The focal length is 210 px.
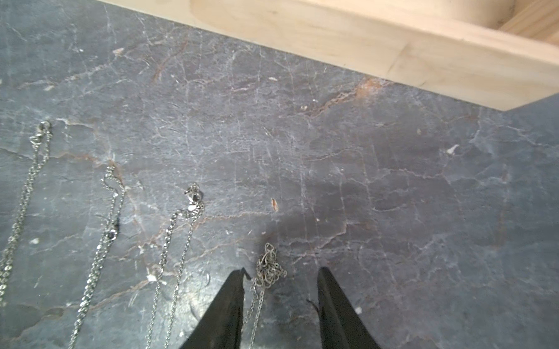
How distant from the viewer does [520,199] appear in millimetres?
112

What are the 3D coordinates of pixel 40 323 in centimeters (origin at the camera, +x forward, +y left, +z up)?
(11.9, 13.3, -7.7)

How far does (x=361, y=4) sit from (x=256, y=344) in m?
0.159

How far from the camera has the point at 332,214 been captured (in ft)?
0.380

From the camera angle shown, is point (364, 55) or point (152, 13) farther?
point (152, 13)

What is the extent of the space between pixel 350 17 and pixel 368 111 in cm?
4.7

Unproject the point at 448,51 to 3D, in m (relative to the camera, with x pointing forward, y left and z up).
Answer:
(0.089, -0.073, 0.050)

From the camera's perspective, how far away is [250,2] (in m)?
0.097

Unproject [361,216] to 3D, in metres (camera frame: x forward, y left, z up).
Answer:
(0.115, -0.045, -0.022)

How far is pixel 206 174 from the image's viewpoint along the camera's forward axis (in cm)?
12.1

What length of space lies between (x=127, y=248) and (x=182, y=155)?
0.058 meters

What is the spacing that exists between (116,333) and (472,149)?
0.217 metres

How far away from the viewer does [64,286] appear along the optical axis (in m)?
0.120

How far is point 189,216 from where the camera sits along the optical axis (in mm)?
119

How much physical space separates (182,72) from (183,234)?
0.089m

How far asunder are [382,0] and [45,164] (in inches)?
8.72

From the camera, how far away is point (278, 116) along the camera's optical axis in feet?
0.398

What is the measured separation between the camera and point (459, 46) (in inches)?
3.34

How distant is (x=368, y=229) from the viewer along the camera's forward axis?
11.4 cm
